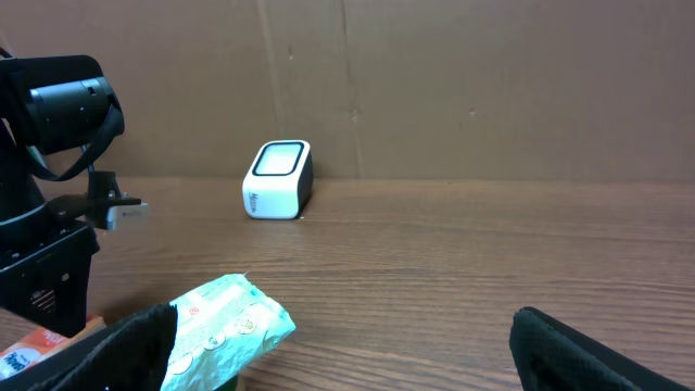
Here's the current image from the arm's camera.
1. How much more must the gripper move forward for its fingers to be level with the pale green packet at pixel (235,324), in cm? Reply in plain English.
The fingertips would come level with the pale green packet at pixel (235,324) after a forward move of 9.0 cm.
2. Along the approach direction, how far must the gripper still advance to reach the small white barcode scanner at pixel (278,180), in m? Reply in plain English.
Along the gripper's pointing direction, the small white barcode scanner at pixel (278,180) lies ahead of the fingertips by 0.410 m.
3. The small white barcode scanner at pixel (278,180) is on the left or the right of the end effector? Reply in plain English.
The small white barcode scanner at pixel (278,180) is positioned to the gripper's left.
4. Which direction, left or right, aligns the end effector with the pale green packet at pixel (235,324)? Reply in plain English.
Horizontally, the pale green packet at pixel (235,324) is offset from the gripper to the left.
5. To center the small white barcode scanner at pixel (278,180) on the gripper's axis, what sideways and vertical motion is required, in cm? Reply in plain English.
To center the small white barcode scanner at pixel (278,180) on the tool axis, the gripper moves 10.0 cm left and 12.8 cm down.
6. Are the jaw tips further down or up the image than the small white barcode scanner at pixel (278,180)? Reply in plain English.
In the image, the jaw tips appear further down.
